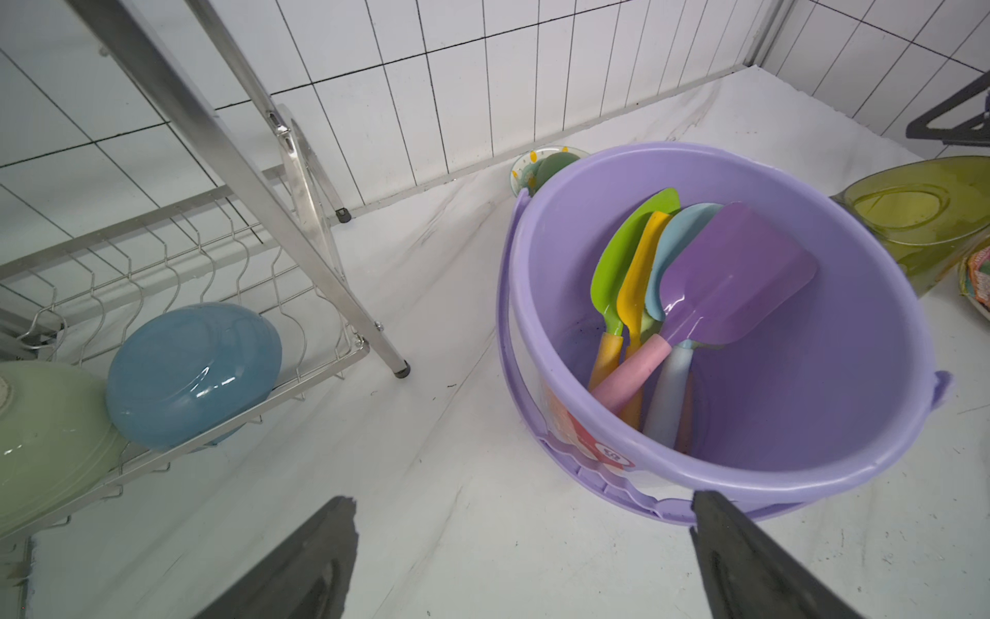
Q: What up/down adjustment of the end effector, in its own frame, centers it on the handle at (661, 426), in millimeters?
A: down 99
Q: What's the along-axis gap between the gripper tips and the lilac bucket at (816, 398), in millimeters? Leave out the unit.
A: 92
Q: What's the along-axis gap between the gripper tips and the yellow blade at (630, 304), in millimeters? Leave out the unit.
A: 176
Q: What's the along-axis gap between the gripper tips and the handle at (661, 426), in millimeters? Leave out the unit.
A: 131
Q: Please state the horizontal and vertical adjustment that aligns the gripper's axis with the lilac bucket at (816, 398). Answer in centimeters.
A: right 17.2, then down 4.2
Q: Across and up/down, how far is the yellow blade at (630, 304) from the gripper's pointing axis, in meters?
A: right 0.090, then down 0.027
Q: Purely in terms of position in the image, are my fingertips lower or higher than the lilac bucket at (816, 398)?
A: lower
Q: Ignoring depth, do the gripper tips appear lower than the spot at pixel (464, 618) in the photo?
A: no
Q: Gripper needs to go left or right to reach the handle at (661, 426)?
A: right
